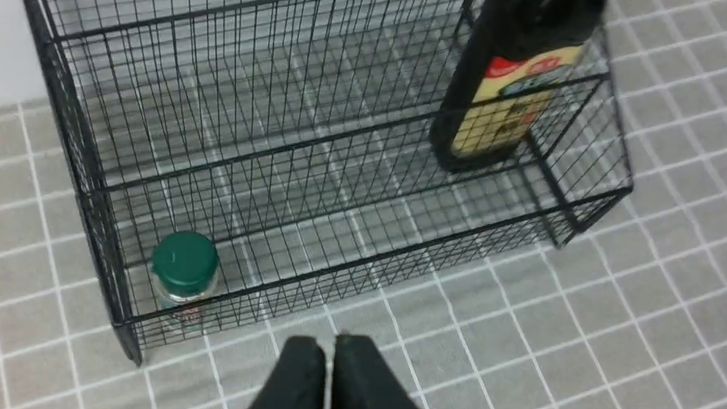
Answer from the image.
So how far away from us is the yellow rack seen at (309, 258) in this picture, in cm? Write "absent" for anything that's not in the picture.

absent

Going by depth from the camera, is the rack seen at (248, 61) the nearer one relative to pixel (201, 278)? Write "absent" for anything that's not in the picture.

no

